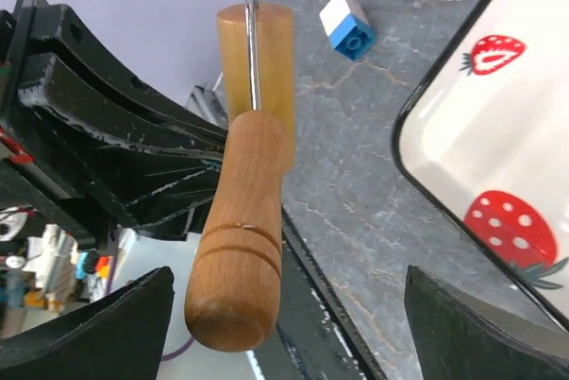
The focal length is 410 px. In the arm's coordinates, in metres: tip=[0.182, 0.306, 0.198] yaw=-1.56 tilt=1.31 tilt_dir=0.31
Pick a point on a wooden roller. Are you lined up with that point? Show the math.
Wooden roller: at (233, 283)
Going straight down, the gripper lands at: (288, 275)
Error right in the image ≈ 0.015 m (as if seen from straight overhead; perspective puts the point's pixel left of the landing spot)
Error up in the image ≈ -0.009 m
Image right, in the arm's axes = (cos(yaw), sin(yaw)) = (cos(-1.56), sin(-1.56)) = (0.011, -1.000)
Image up, in the arm's axes = (-sin(yaw), cos(yaw)) = (1.000, 0.011)
Move = error right × image right + error up × image up = 0.015 × (0.011, -1.000) + (-0.009) × (1.000, 0.011) = (-0.009, -0.015) m
Target = tip + move = (0.182, 0.306) + (-0.009, -0.015) = (0.173, 0.291) m
Distance to move = √((-0.009)² + (-0.015)²) = 0.017 m
Lined up (within 0.02 m)? 0.017 < 0.02, so yes
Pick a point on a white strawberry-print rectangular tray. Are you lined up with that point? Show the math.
White strawberry-print rectangular tray: at (553, 73)
Going straight down, the gripper lands at: (288, 275)
Error right in the image ≈ 0.058 m
Error up in the image ≈ 0.149 m
Image right, in the arm's axes = (cos(yaw), sin(yaw)) = (cos(-1.56), sin(-1.56)) = (0.011, -1.000)
Image up, in the arm's axes = (-sin(yaw), cos(yaw)) = (1.000, 0.011)
Move = error right × image right + error up × image up = 0.058 × (0.011, -1.000) + 0.149 × (1.000, 0.011) = (0.150, -0.056) m
Target = tip + move = (0.182, 0.306) + (0.150, -0.056) = (0.332, 0.250) m
Distance to move = √(0.150² + (-0.056)²) = 0.160 m
Lined up (within 0.02 m)? 0.160 ≥ 0.02, so no
